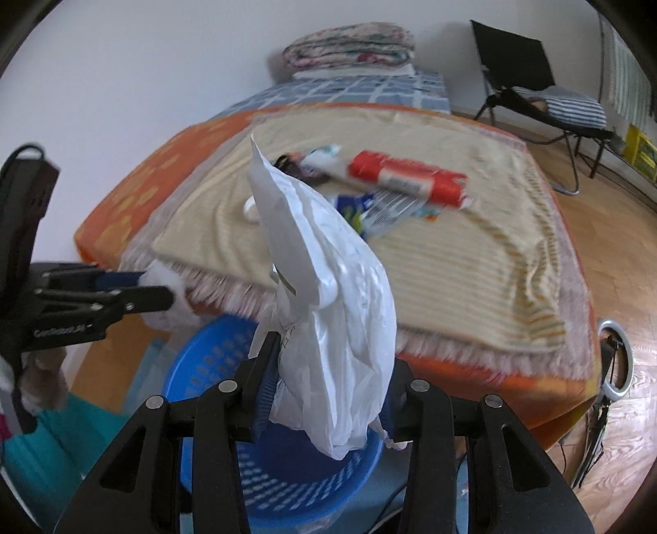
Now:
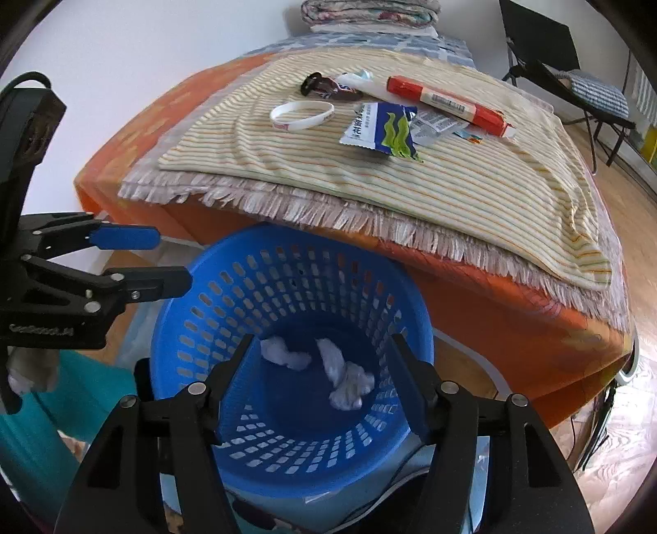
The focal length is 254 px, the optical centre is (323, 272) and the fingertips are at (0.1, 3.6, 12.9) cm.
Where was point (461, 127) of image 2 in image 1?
[419, 205]
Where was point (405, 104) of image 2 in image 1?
[366, 186]
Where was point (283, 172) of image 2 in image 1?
[256, 275]
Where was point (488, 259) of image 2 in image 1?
[428, 347]
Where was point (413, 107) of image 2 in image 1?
[370, 195]
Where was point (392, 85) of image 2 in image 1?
[353, 170]
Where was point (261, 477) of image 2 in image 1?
[254, 512]
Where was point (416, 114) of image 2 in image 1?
[374, 200]
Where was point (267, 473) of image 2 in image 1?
[259, 510]
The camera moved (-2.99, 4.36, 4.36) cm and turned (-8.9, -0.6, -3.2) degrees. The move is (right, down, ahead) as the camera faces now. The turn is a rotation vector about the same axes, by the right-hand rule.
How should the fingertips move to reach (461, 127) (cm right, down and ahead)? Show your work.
Match in image 1: (419, 205)
Lens distortion: too large to triangulate
Depth ~ 19.8 cm
Right of the camera ~ 14.1 cm
Down from the camera ~ -14.8 cm
From the fingertips = (right, down, depth) - fingertips = (14.1, -14.8, 19.8) - (0.1, 3.6, 12.9) = (14.0, -18.4, 6.9) cm
If I closed now, would that point be between the fingertips? no
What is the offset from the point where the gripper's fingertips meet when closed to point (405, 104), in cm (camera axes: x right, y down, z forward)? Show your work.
Match in image 1: (366, 186)
Lens distortion: too large to triangulate
Depth ~ 22.5 cm
Right of the camera ~ 9.1 cm
Down from the camera ~ -18.8 cm
From the fingertips = (right, down, depth) - fingertips = (9.1, -18.8, 22.5) - (0.1, 3.6, 12.9) = (9.0, -22.4, 9.6) cm
If I closed now, would that point be between the fingertips? no
